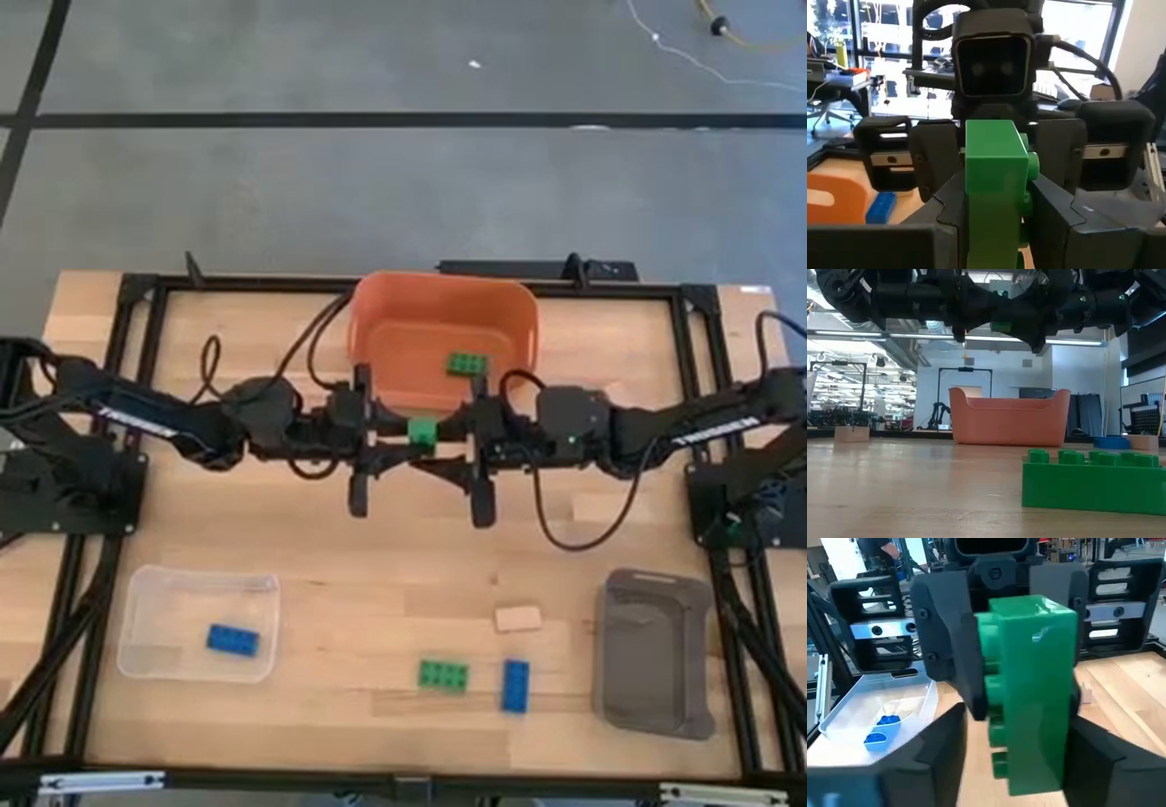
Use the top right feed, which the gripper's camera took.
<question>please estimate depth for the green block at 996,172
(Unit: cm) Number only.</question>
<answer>7.9</answer>
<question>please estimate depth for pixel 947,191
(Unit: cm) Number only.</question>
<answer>7.8</answer>
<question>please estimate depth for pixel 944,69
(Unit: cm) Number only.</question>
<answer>103.9</answer>
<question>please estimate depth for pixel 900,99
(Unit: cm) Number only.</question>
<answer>306.3</answer>
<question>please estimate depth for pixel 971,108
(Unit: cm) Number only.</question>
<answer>17.1</answer>
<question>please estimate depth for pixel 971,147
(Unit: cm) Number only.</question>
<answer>8.2</answer>
